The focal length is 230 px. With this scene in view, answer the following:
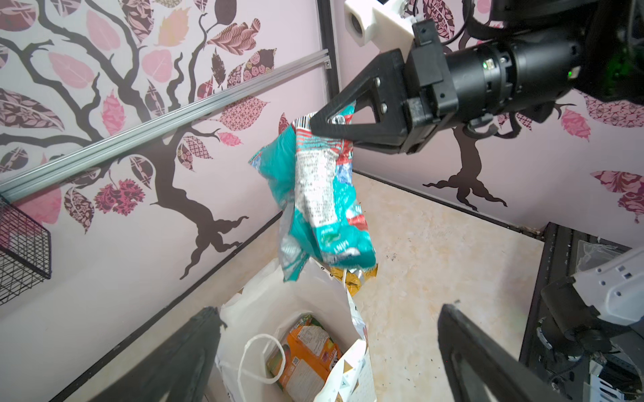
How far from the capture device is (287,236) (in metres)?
0.203

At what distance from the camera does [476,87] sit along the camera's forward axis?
0.547 feet

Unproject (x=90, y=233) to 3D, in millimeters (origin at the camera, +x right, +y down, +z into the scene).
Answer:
(-519, 88, 494)

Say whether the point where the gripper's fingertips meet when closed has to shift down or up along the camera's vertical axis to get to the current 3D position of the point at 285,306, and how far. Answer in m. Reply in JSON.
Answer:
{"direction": "down", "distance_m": 0.171}

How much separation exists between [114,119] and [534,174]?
39.30 inches

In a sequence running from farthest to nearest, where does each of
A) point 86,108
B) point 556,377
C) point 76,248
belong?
1. point 76,248
2. point 86,108
3. point 556,377

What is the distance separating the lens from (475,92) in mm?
168

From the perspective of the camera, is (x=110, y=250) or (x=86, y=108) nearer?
(x=86, y=108)

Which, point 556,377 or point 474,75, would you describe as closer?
point 474,75

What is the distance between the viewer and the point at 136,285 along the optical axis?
59.0 cm

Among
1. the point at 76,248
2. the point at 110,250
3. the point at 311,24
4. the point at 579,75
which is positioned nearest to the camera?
the point at 579,75

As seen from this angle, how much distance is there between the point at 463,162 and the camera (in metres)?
0.698

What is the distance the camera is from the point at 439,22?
21.95 inches

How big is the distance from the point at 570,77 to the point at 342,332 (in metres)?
0.441

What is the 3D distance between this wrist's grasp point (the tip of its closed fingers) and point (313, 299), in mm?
377

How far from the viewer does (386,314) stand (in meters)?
0.523

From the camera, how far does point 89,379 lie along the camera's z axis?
0.527 meters

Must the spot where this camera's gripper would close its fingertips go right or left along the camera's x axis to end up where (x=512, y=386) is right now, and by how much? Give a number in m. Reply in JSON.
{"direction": "right", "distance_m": 0.049}

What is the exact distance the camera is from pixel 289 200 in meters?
0.219

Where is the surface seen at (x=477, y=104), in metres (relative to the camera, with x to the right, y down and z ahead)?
(0.116, -0.062, 0.172)

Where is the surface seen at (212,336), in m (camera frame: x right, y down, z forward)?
(-0.046, 0.055, 0.091)

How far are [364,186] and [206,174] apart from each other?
1.786 feet

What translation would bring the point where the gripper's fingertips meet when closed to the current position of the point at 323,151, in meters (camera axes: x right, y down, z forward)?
(-0.001, -0.082, 0.096)

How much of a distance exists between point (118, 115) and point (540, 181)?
3.321 ft

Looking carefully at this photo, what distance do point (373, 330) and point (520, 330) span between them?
294mm

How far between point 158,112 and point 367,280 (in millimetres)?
634

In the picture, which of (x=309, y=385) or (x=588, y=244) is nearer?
(x=309, y=385)
